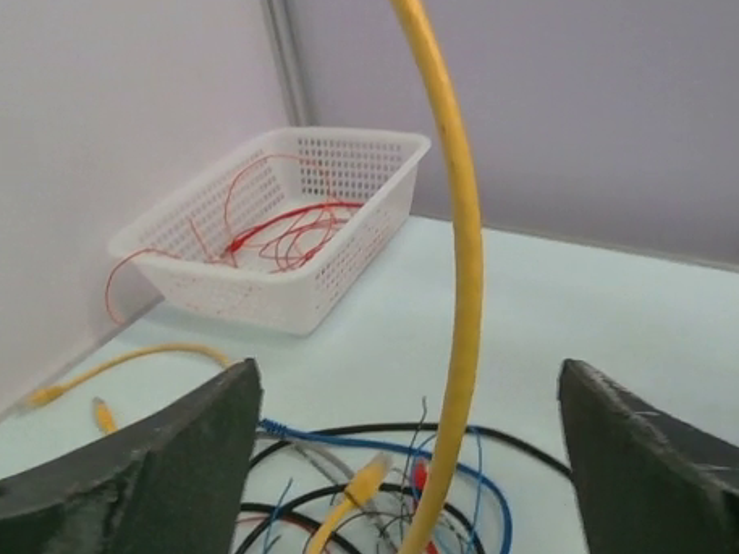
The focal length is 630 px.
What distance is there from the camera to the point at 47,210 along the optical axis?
0.69m

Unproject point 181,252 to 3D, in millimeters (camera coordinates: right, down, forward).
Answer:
(-226, -29, 784)

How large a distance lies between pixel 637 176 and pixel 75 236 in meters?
0.65

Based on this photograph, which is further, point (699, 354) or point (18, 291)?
point (18, 291)

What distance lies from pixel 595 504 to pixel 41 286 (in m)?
0.70

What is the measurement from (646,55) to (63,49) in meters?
0.61

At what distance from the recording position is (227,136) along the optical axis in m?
0.88

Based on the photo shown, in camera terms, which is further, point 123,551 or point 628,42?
point 628,42

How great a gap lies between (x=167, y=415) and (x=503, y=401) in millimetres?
483

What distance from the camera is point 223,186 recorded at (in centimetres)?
84.9

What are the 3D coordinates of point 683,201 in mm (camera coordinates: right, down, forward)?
(373, -91, 728)

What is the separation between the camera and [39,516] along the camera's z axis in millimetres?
66

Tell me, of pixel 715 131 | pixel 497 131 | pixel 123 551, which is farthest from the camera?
pixel 497 131

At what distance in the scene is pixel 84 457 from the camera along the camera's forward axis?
0.305 ft

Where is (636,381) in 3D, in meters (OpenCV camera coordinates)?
(0.242, 0.095, 0.552)

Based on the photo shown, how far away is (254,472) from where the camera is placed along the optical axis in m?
0.54

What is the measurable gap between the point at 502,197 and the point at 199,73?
0.42 metres

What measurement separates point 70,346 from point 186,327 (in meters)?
0.14

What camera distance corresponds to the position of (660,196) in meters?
0.74

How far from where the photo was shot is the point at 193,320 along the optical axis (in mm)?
739

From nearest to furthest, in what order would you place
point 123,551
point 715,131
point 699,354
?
point 123,551
point 699,354
point 715,131

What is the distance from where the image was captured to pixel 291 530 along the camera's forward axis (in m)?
0.48
